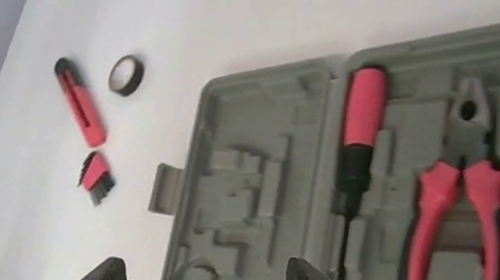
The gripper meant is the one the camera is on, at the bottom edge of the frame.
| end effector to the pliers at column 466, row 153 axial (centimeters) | 12.3 |
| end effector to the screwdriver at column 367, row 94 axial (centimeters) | 18.8 |
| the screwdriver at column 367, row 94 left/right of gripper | right |
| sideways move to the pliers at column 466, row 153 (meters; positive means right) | 0.146 |
